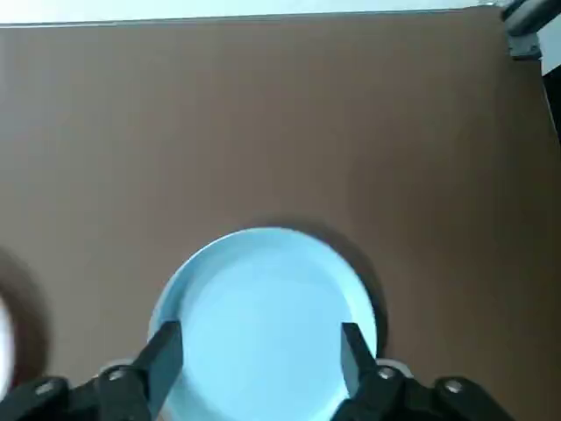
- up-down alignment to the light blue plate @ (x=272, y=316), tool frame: 5.1 cm down
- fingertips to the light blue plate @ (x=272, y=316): 14.2 cm
